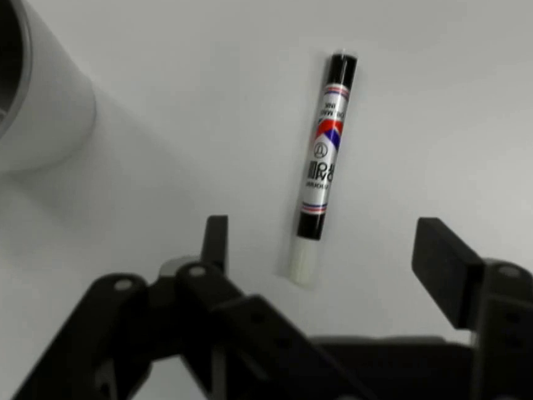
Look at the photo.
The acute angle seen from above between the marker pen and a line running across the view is 80 deg.
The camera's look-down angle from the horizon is 81 deg.
